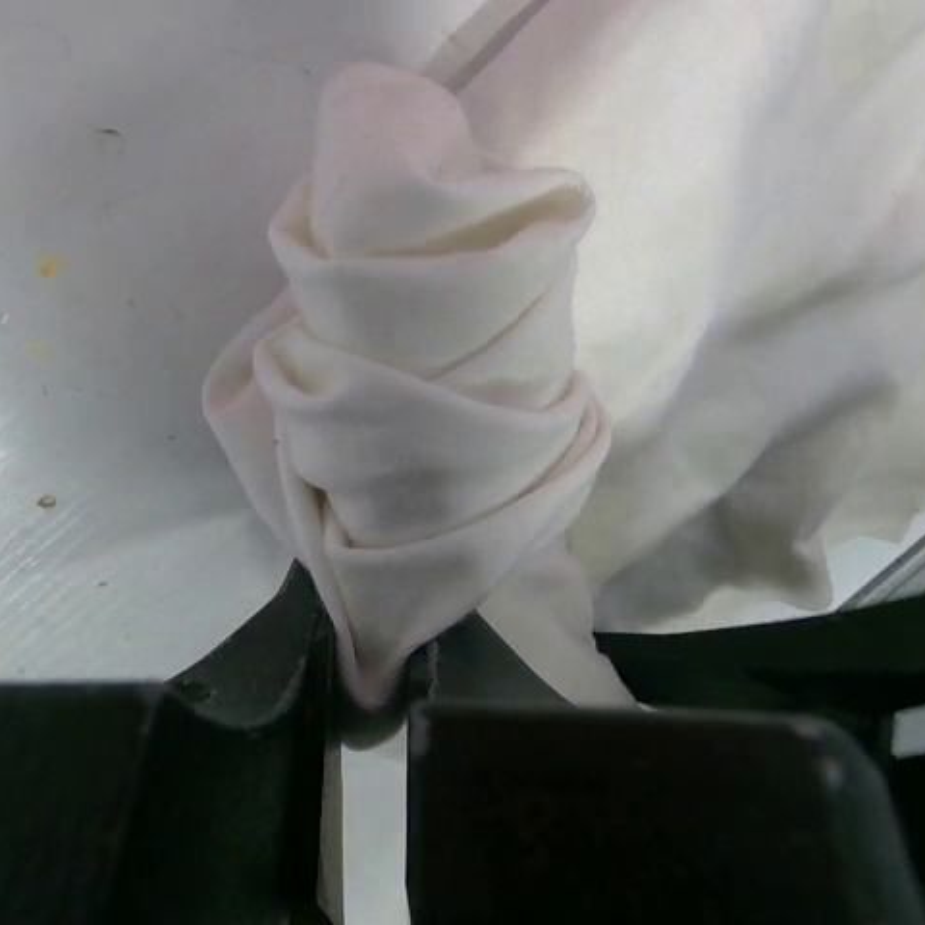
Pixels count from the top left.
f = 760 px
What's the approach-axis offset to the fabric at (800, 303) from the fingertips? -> 0.067 metres
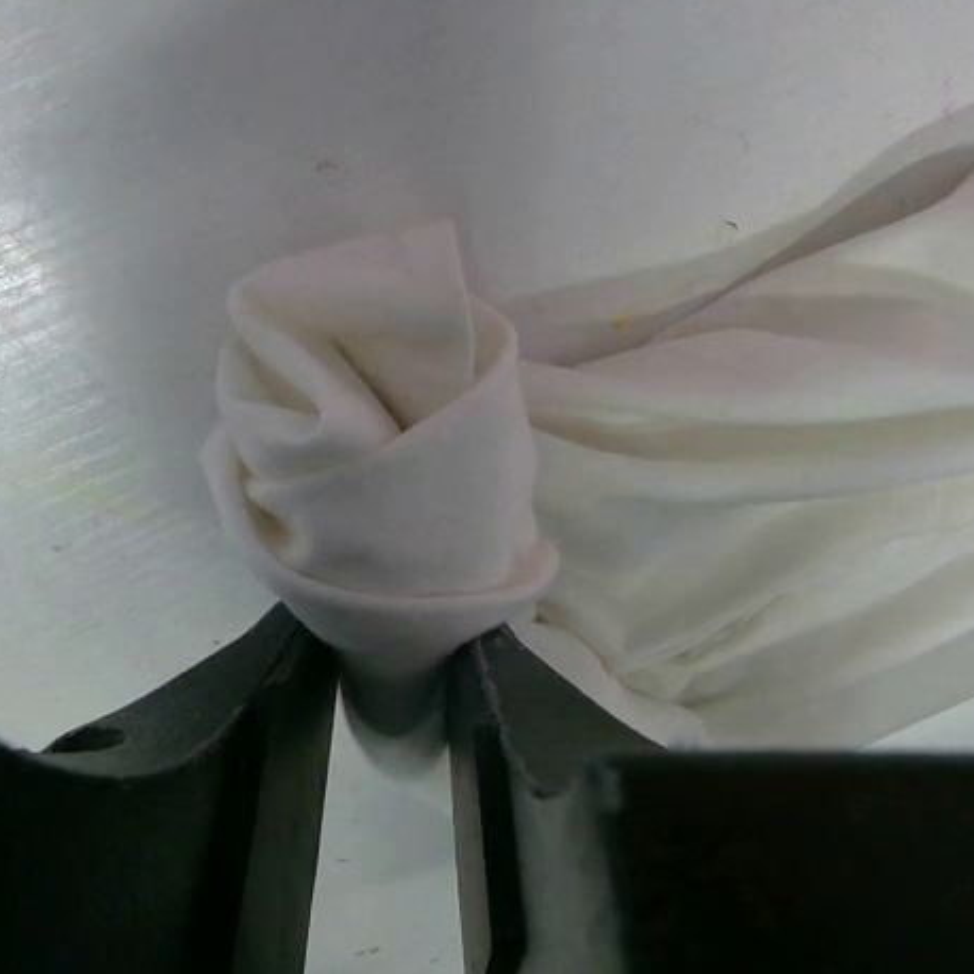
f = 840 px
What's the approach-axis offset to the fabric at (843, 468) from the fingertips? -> 0.018 metres
